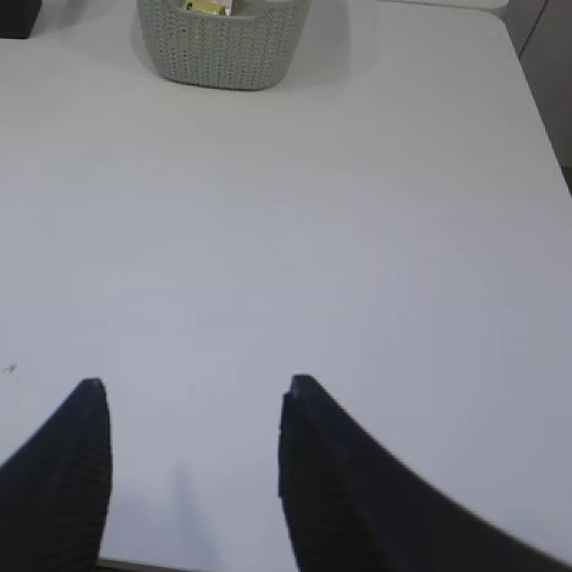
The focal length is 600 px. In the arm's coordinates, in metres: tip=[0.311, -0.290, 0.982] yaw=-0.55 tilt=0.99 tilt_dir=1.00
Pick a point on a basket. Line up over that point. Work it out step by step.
Basket: at (242, 49)
Spot straight below the gripper: (174, 548)
Error right in the image ~ 0.058 m
Error up in the image ~ 0.382 m
Image right, in the arm's axes = (cos(yaw), sin(yaw)) = (cos(-0.55), sin(-0.55)) = (0.853, -0.523)
Image up, in the arm's axes = (-sin(yaw), cos(yaw)) = (0.523, 0.853)
Move = error right * image right + error up * image up = 0.058 * (0.853, -0.523) + 0.382 * (0.523, 0.853) = (0.249, 0.296) m
Target = tip + move = (0.311, -0.290) + (0.249, 0.296) = (0.560, 0.006) m
Distance to move = sqrt(0.249**2 + 0.296**2) = 0.387 m
Lined up before moving (within 0.02 m)? 0.387 >= 0.02, so no
